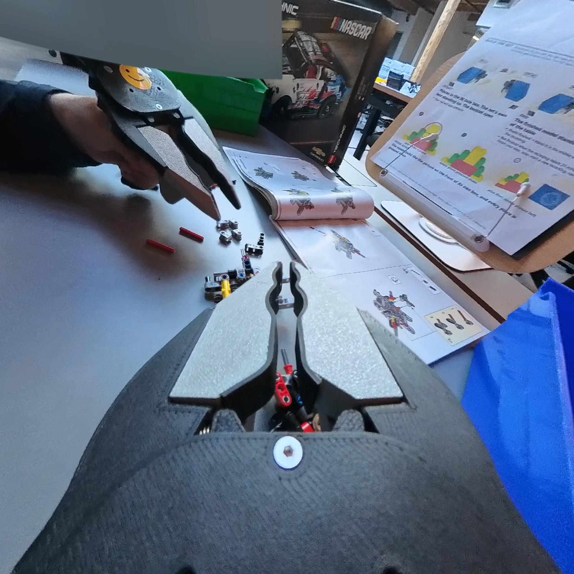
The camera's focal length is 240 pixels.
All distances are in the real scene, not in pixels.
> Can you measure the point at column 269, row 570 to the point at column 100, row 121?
34.4 centimetres
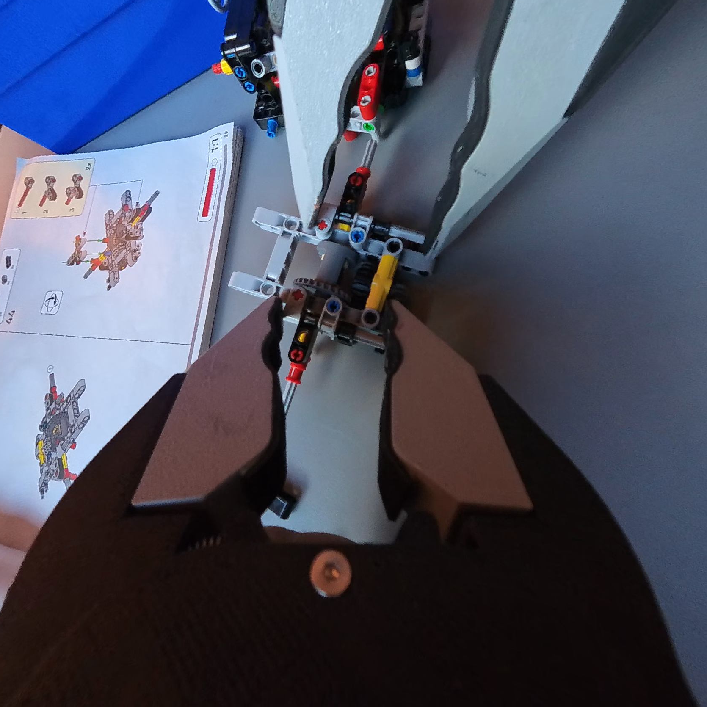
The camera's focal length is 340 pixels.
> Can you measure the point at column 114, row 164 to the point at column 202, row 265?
11.5 centimetres
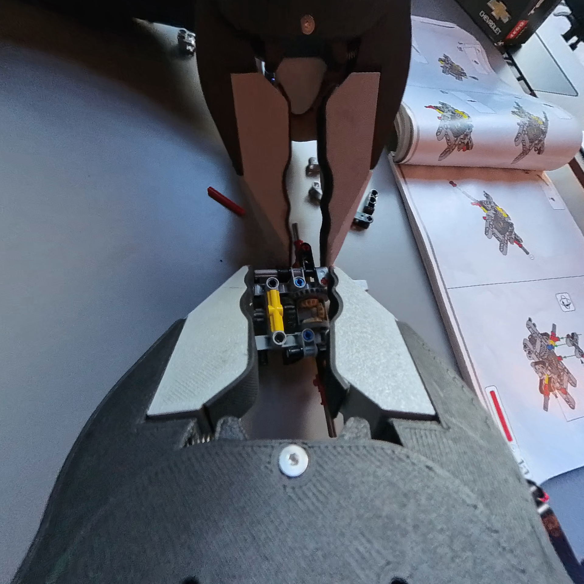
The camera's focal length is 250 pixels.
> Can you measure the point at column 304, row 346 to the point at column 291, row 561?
9.7 centimetres
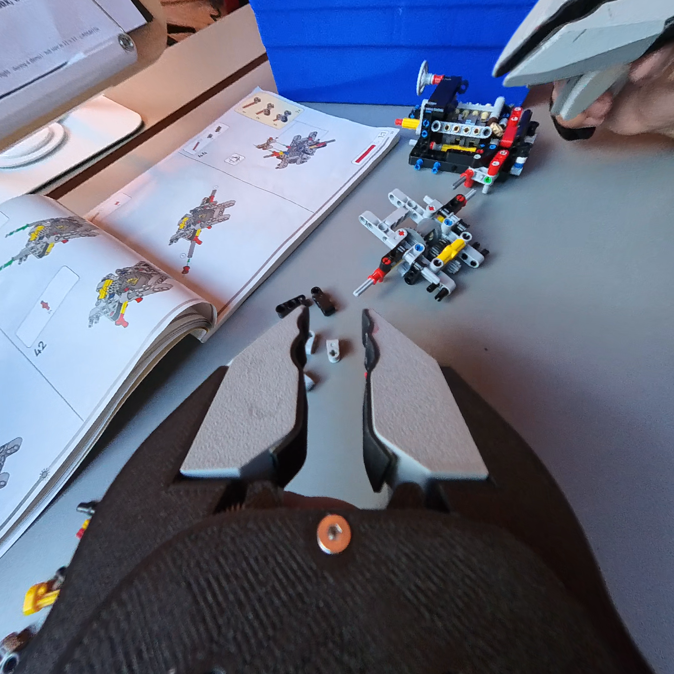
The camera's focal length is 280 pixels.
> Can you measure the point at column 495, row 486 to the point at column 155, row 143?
42.9 centimetres
